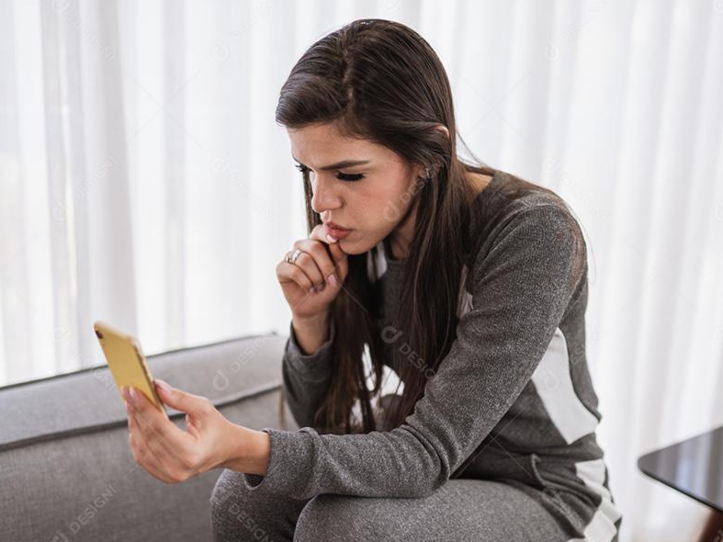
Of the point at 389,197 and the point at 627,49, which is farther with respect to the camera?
the point at 627,49

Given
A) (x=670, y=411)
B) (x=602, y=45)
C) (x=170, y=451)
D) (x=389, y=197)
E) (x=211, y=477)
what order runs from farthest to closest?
(x=670, y=411) > (x=602, y=45) > (x=211, y=477) > (x=389, y=197) > (x=170, y=451)

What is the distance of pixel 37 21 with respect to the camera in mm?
1379

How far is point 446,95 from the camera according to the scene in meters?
1.11

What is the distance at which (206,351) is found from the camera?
1487 mm

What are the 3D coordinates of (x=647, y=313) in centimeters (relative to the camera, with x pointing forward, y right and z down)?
(221, 71, 11)

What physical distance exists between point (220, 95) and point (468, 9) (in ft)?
1.89

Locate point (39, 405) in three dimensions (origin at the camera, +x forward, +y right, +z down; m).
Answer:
(1.25, -0.47, 0.20)

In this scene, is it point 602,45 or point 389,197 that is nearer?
point 389,197

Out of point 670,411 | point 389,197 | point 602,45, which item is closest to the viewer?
point 389,197

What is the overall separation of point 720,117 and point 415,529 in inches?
60.9

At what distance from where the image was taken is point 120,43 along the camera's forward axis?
1.45 metres

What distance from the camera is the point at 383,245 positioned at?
130 cm

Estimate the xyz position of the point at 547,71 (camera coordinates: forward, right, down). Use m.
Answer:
(1.92, 0.40, -0.43)

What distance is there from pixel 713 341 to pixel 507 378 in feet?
4.87

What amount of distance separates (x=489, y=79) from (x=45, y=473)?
1.20 meters

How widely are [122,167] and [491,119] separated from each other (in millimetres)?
816

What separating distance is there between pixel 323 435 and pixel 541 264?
33cm

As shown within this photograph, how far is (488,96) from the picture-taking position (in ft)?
6.15

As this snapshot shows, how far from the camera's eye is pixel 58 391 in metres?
1.30

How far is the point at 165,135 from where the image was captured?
155 cm

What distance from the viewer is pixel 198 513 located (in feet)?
4.14

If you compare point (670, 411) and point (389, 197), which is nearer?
point (389, 197)
